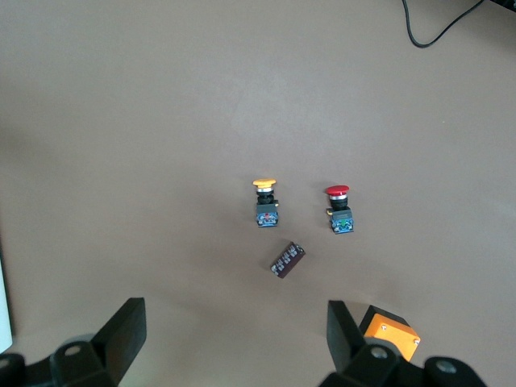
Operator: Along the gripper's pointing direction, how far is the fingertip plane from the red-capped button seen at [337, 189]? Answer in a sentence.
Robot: The approach depth from the fingertips to the red-capped button seen at [337, 189] is about 365 mm.
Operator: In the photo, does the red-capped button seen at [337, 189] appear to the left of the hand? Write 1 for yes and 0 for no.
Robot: 0
